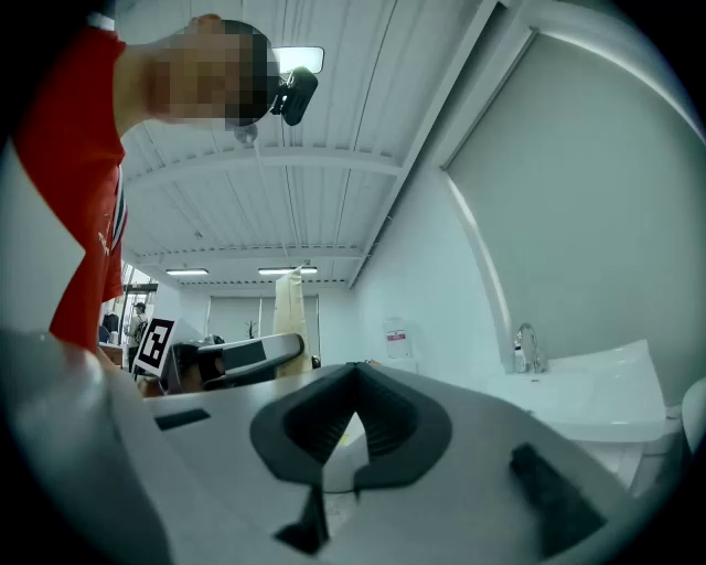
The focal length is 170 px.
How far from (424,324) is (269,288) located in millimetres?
4287

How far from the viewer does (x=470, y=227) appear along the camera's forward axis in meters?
1.098

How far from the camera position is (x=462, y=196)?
3.951ft

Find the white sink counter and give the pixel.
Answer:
(601, 386)

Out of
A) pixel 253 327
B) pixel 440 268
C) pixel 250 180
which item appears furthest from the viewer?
pixel 253 327

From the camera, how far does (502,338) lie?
79.9 centimetres

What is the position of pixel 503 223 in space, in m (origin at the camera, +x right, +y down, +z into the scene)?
(0.999, -0.390, 0.870)

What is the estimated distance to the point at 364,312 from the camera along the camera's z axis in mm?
3677

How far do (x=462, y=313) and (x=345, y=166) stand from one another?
1697mm

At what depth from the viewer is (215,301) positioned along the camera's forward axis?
4079mm

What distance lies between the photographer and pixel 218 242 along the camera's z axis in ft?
8.285

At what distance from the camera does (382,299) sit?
8.765ft

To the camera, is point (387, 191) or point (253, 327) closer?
point (387, 191)

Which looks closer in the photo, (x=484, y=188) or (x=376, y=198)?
(x=484, y=188)

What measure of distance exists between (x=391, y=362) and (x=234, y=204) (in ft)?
9.323

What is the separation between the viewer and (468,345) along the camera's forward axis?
101.0 centimetres

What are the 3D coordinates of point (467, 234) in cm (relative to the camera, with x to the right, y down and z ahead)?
(80.8, -33.8, 104.9)

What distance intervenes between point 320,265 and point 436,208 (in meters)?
2.957
